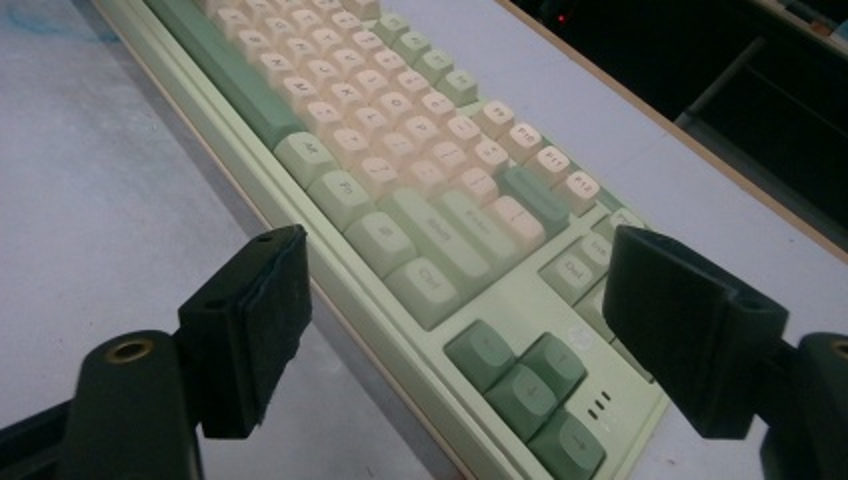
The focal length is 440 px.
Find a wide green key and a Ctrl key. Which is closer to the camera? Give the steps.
Wide green key: pixel (273, 121), depth ≈ 17.2 cm
Ctrl key: pixel (419, 285), depth ≈ 14.6 cm
Compare the depths: 14.6 < 17.2
Closer to the camera: Ctrl key
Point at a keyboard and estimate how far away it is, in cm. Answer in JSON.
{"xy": [457, 217], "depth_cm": 17.3}
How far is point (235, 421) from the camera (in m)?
0.068
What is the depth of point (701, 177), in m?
0.363
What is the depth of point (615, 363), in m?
0.159
